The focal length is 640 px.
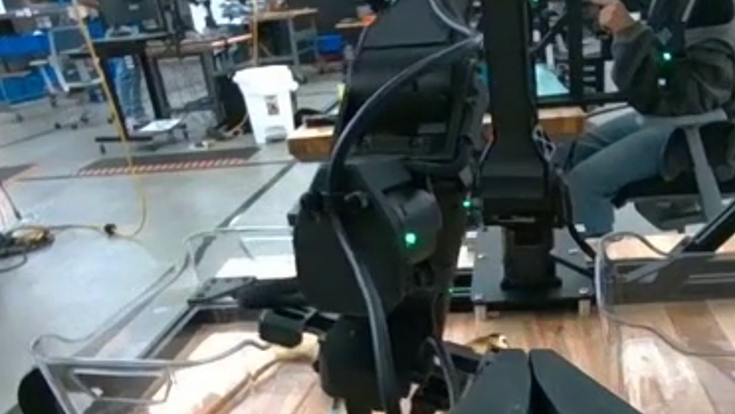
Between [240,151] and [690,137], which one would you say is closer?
[690,137]

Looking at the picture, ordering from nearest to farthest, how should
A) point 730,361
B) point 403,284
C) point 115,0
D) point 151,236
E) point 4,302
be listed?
1. point 403,284
2. point 730,361
3. point 4,302
4. point 151,236
5. point 115,0

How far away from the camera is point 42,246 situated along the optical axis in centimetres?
399.6

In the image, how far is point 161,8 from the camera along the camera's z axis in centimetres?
527.2

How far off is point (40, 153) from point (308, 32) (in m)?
2.426

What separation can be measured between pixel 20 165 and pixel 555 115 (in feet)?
17.282

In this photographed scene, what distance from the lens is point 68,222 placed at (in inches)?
169.09

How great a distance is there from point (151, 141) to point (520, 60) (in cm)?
550.2

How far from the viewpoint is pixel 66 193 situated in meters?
4.979

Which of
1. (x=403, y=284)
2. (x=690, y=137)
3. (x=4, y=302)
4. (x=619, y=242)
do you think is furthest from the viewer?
(x=4, y=302)

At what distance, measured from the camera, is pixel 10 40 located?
5313mm

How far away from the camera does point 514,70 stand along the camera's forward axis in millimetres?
572

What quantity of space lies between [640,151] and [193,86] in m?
4.868

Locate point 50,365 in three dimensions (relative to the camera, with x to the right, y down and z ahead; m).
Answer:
(-0.230, 0.118, 0.502)

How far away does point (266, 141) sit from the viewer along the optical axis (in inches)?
213.14

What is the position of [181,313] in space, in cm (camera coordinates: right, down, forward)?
(-19.7, 11.7, 72.5)

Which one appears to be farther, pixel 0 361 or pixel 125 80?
pixel 125 80

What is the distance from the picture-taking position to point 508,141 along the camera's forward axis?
0.600 metres

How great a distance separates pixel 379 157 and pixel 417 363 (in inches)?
4.85

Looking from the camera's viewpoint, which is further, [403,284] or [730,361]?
[730,361]

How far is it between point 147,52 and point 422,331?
5412 mm

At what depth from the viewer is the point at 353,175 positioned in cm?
32.4

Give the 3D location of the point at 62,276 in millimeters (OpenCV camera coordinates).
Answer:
(-1517, 362, 3494)
